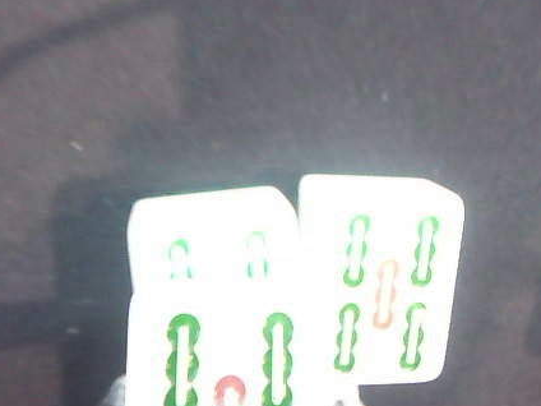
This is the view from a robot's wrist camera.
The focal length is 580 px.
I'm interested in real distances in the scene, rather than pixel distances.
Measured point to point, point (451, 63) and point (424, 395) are 9.0 centimetres apart.
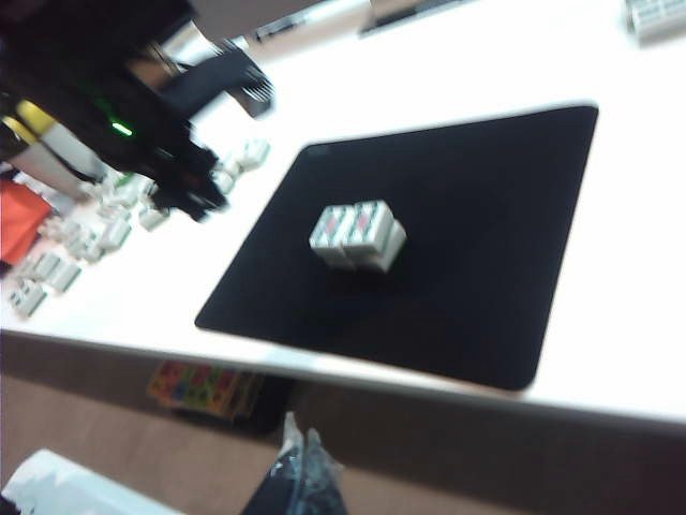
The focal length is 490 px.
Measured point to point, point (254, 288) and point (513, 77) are 35.5 centimetres apart.
